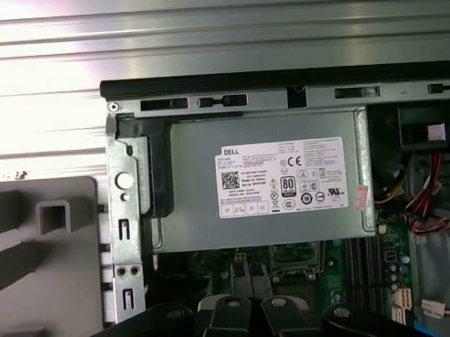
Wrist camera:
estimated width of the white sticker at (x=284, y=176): 1.6 in
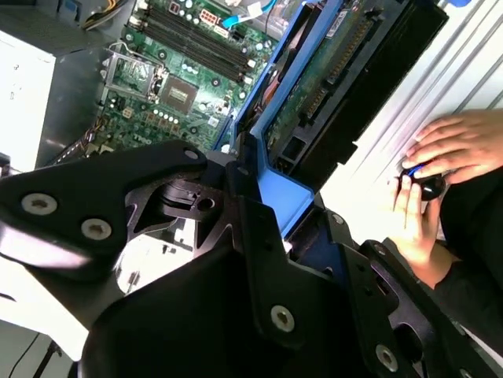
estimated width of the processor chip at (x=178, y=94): 1.6 in
